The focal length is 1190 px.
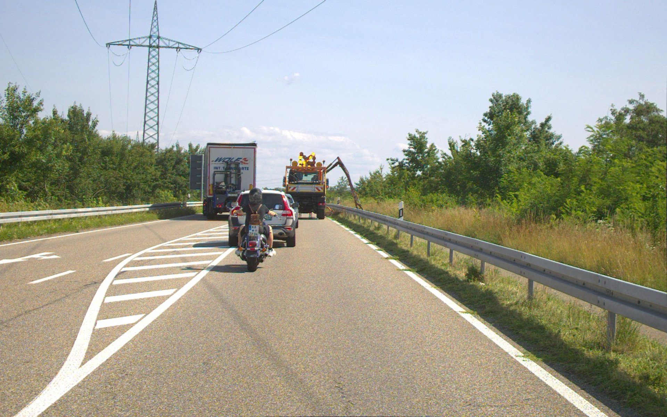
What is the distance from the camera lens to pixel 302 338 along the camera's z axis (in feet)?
40.4

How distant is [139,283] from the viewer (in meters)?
19.3

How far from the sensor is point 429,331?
1316 centimetres

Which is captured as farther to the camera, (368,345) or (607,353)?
(368,345)

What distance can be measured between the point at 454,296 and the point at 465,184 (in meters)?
62.5

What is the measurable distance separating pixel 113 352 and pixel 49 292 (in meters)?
6.57

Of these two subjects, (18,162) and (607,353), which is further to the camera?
(18,162)

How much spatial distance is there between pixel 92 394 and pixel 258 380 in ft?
4.63

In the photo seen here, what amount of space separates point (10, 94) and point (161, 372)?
47.6 m

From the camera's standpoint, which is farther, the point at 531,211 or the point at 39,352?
the point at 531,211

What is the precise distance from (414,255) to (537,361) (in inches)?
649

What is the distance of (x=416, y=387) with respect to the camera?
367 inches

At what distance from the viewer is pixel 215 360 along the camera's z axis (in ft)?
35.3

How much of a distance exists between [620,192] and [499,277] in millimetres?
16620

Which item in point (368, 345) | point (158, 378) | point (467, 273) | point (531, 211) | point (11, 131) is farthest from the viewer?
point (11, 131)

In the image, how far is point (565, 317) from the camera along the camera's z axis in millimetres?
13756

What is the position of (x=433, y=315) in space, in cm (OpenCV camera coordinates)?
(127, 138, 1485)

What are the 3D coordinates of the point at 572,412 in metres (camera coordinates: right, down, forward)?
(1.70, 1.46, 8.40)

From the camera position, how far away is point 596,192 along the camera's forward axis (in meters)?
35.1

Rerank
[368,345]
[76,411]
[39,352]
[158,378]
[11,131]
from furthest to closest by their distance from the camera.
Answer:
1. [11,131]
2. [368,345]
3. [39,352]
4. [158,378]
5. [76,411]

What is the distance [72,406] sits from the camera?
330 inches

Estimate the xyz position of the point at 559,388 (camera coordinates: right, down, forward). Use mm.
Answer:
(1803, 1446, 9417)

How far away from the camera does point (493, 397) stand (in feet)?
29.6
